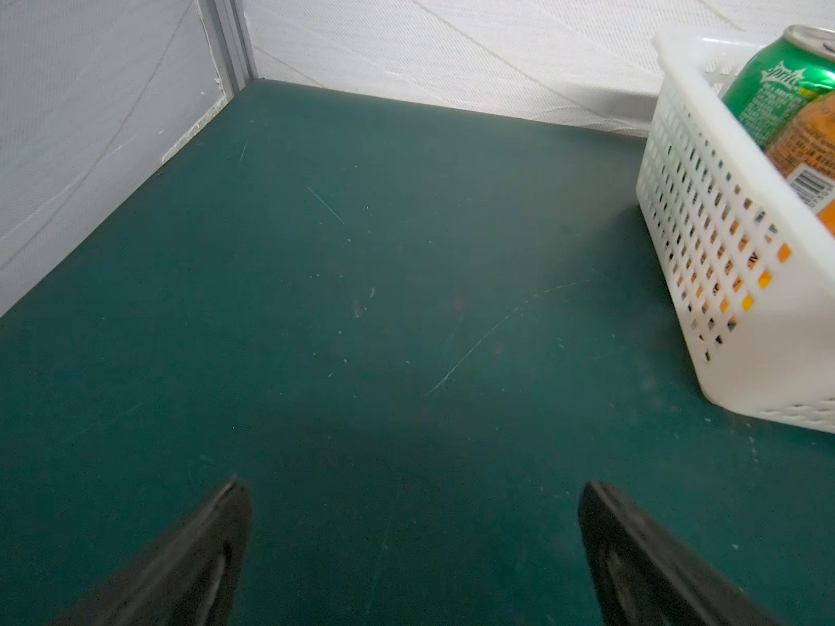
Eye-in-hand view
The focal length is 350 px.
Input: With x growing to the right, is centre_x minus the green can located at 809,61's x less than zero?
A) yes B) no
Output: A
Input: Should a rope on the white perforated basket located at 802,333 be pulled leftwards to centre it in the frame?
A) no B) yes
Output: B
